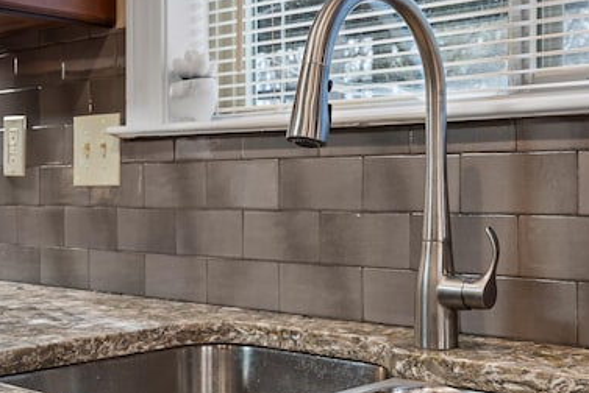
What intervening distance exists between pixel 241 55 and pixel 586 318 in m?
0.79

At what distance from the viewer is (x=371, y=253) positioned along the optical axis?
1.38 meters

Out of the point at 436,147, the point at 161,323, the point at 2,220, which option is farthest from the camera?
the point at 2,220

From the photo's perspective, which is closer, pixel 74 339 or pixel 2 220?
pixel 74 339

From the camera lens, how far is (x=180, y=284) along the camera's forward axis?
5.41 feet

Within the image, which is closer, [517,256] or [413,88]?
[517,256]

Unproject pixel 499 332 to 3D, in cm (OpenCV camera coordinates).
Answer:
(27, 18, 125)

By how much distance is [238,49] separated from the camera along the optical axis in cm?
168

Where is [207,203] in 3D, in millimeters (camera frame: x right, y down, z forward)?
(-149, 12, 1606)

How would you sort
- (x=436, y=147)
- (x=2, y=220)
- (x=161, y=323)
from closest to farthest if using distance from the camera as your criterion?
(x=436, y=147) → (x=161, y=323) → (x=2, y=220)

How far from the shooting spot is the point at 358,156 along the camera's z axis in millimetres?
1389

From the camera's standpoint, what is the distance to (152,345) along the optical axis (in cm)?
134

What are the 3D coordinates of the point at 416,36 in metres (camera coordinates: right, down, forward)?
(0.15, -0.20, 1.17)

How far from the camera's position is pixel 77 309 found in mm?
1530

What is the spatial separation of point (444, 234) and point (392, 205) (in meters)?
0.20

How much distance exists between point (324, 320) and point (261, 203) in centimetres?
23

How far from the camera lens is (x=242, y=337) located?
1.38 meters

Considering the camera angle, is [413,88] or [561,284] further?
[413,88]

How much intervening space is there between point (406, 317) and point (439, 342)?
0.18 meters

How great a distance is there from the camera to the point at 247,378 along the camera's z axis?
136 centimetres

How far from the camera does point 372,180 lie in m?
1.37

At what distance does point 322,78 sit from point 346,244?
44 cm

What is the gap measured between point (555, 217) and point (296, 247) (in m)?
0.43
